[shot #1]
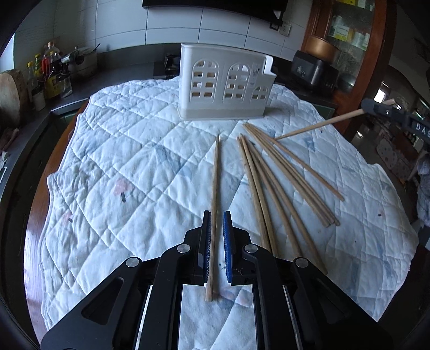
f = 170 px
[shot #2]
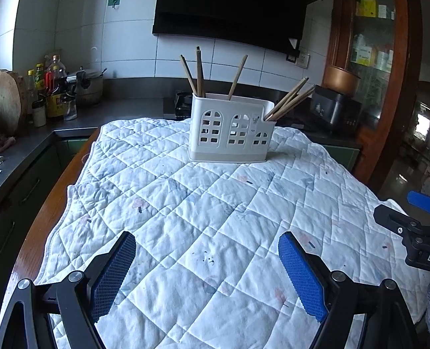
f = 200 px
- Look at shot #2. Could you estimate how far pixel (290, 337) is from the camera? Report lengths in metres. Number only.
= 0.155
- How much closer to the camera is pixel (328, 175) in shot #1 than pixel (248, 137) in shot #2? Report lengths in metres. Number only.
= 0.187
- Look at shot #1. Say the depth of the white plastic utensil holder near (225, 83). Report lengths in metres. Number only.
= 0.264
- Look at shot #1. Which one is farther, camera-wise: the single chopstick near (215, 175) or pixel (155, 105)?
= pixel (155, 105)
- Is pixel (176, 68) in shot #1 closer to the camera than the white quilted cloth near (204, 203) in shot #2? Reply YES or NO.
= NO
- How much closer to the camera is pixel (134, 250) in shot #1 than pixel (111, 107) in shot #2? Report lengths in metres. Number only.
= 0.718
